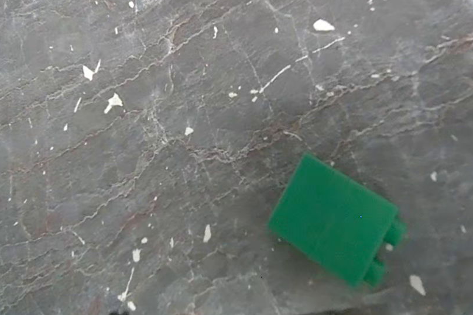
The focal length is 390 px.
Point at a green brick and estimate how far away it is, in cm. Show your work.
Position in the image: (330, 216)
Endpoints: (315, 261), (361, 185)
Apparent span = √((361 − 315)² + (261 − 185)²) = 89 px
True span ≈ 3.1 cm
Depth = focal length × true span ÷ apparent span = 390 × 3.1 ÷ 89 = 13.6 cm
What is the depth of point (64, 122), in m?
0.213
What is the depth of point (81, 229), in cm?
19.6
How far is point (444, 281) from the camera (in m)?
0.144
